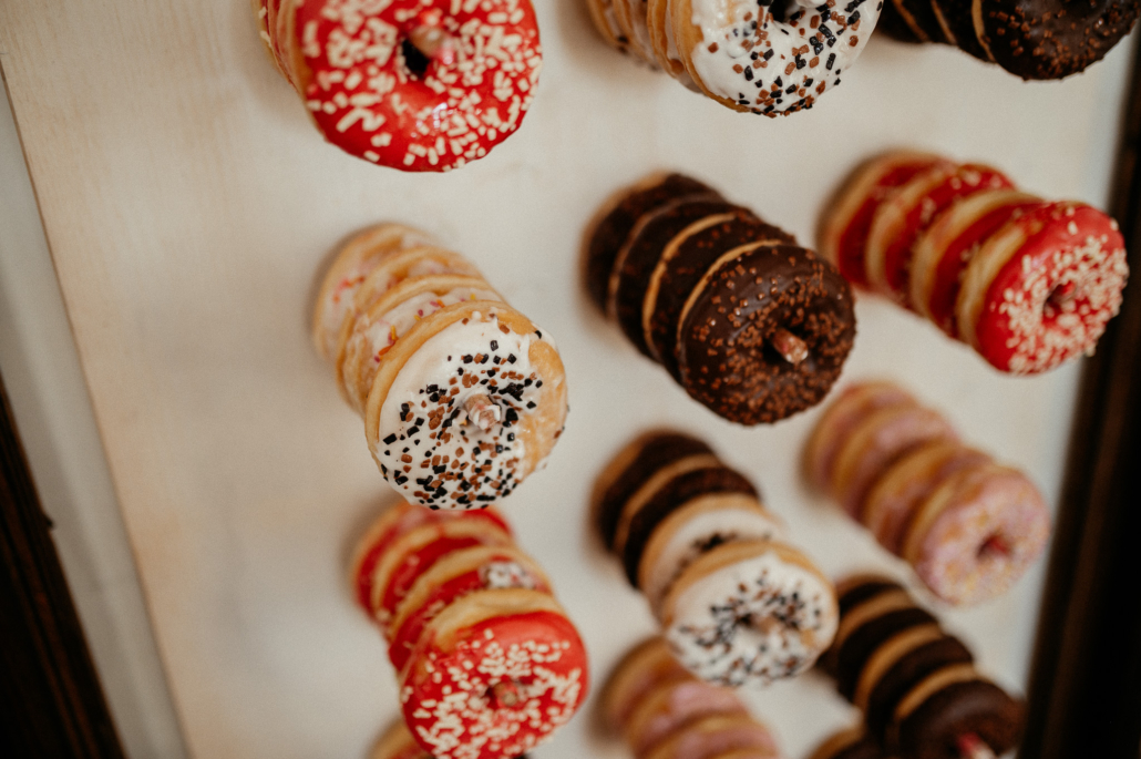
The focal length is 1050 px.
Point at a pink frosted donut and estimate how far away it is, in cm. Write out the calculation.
Position in the image: (1041, 288)
Opposite edges: (980, 354), (1110, 219)
Span in pixels = sqrt((1110 - 980)**2 + (354 - 219)**2) = 187 px
True span ~ 8.5 cm
Distance = focal length * true span / span in pixels = 1050 * 8.5 / 187 = 47.7 cm
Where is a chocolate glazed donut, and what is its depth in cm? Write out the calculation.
Position in the image: (752, 329)
Opposite edges: (699, 402), (830, 267)
Span in pixels = sqrt((830 - 699)**2 + (402 - 267)**2) = 188 px
True span ~ 8.0 cm
Distance = focal length * true span / span in pixels = 1050 * 8.0 / 188 = 44.7 cm
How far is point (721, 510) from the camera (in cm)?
52.1
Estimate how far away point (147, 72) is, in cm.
43.1
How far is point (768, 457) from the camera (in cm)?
60.6
